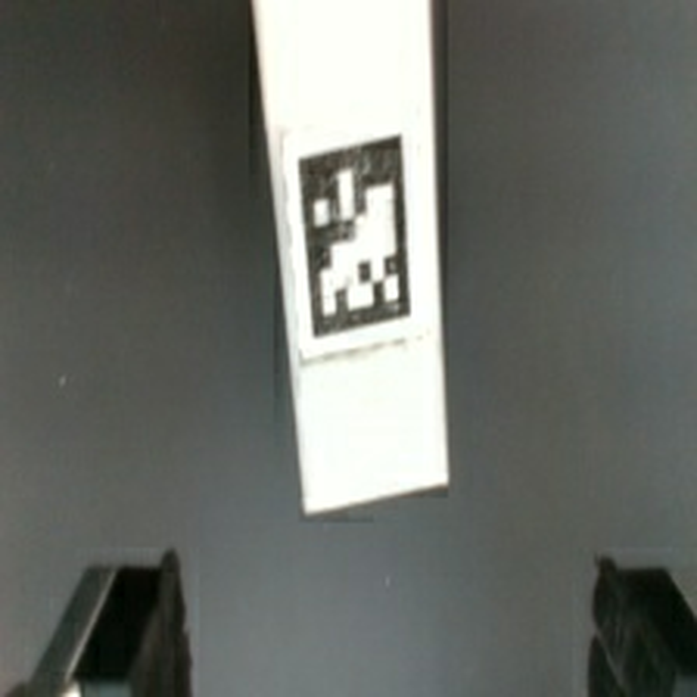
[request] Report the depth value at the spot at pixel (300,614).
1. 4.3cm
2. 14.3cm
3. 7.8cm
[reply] 2.
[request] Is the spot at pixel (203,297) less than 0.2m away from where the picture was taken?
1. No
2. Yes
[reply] 2.
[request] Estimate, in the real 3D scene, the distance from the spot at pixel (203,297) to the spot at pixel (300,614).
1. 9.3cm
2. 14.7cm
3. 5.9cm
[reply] 3.
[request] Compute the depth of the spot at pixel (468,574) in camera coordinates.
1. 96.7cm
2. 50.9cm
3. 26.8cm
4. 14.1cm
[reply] 4.
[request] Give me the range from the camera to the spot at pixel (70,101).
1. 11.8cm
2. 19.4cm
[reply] 1.
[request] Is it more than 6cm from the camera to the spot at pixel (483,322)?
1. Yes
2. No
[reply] 1.
